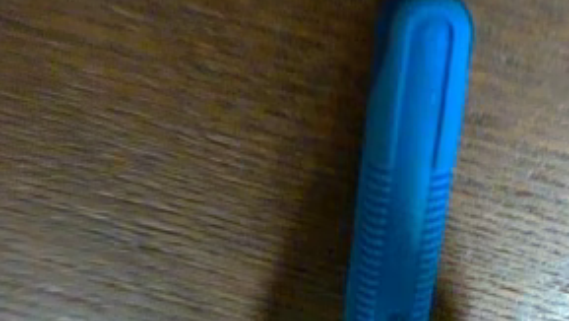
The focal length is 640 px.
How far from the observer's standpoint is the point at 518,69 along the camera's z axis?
7.9 cm

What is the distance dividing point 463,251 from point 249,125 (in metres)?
0.04

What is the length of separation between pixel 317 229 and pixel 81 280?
0.117ft

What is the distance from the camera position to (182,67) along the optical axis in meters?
0.08

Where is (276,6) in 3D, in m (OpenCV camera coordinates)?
(-0.001, -0.018, 0.078)

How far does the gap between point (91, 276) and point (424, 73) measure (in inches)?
2.23

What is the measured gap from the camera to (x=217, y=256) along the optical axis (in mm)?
94

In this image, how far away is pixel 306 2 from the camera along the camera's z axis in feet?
0.26

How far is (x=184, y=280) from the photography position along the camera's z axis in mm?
96

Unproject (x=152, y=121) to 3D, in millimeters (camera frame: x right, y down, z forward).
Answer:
(-17, -5, 86)

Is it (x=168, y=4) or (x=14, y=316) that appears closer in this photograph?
(x=168, y=4)

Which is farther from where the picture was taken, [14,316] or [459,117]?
[14,316]

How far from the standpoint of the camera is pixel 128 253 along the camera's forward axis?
95mm

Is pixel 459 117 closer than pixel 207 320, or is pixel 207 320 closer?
pixel 459 117

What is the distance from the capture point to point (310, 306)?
0.317ft

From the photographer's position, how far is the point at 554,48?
7.7 centimetres

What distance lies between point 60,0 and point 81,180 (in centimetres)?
2.4

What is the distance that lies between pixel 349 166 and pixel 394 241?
0.039ft

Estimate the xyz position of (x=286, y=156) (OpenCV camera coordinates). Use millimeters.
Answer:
(1, -1, 87)

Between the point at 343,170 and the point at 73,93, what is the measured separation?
0.118ft

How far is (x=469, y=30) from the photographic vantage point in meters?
0.07
